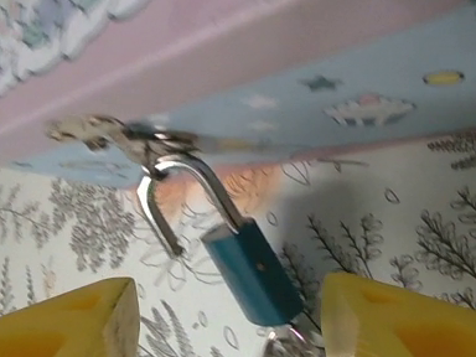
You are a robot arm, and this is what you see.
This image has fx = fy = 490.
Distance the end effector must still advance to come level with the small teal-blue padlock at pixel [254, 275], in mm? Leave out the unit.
16
